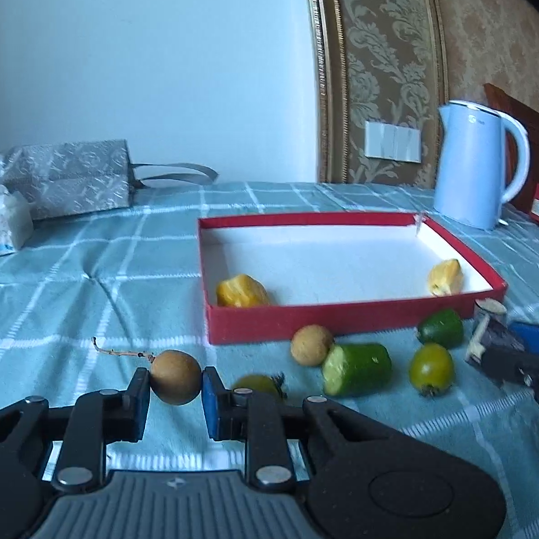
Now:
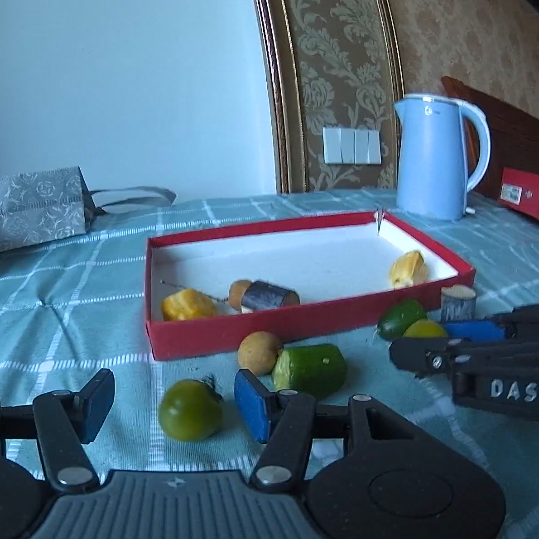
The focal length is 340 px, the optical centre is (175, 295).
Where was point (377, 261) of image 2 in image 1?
[416, 263]
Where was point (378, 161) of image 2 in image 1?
[417, 160]
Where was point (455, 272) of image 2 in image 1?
[490, 286]
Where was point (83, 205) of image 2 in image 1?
[127, 179]
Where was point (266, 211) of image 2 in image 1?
[308, 200]
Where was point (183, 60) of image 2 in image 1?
[231, 41]
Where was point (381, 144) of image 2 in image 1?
[421, 143]
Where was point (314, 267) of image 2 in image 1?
[357, 263]
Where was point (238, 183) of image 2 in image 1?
[279, 168]
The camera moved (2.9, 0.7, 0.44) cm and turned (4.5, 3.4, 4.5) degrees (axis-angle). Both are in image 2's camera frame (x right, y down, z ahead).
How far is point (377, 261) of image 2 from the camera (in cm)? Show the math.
In image 1: (416, 263)
Lens distortion: too large to triangulate
Depth ~ 34.1 cm
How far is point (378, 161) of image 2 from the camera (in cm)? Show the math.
In image 1: (417, 160)
Lens distortion: too large to triangulate
Depth ~ 72.3 cm
